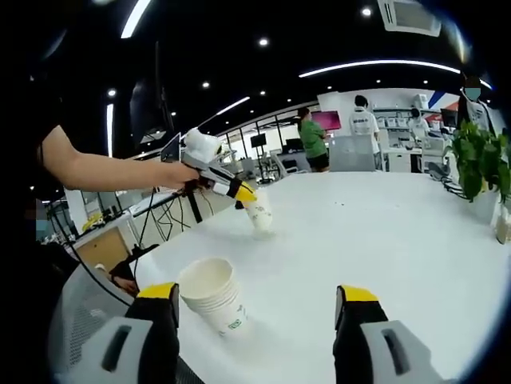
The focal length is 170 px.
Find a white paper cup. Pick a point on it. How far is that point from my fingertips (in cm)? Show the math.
Where the fingertips would meet: pixel (270, 275), depth: about 12.8 cm
White paper cup: pixel (258, 210), depth: about 39.5 cm
Ahead = object depth - fingertip depth = 39.5 - 12.8 = 26.7 cm
Right of the fingertips: about -0.8 cm
Down from the fingertips: about -4.8 cm
Distance = sqrt(ahead^2 + right^2 + down^2) = sqrt(26.7^2 + (-0.8)^2 + (-4.8)^2) = 27.1 cm
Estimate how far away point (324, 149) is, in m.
2.227
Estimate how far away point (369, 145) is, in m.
1.214
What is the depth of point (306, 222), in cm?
49.0
